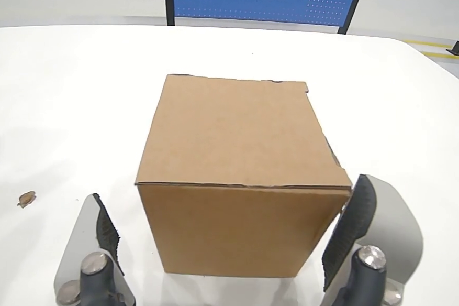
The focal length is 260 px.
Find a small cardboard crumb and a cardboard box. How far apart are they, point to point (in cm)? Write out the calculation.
Small cardboard crumb: at (28, 197), depth ≈ 18.3 cm
Cardboard box: at (242, 182), depth ≈ 9.3 cm
Difference in the image plane ≈ 15.9 cm
Depth difference = 18.3 - 9.3 = 9.0 cm
Distance = √(difference in the image plane² + depth difference²) = √(15.9² + 9.0²) = 18.3 cm
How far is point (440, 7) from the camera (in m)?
2.013
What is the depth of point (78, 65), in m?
0.307
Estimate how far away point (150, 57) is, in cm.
33.8
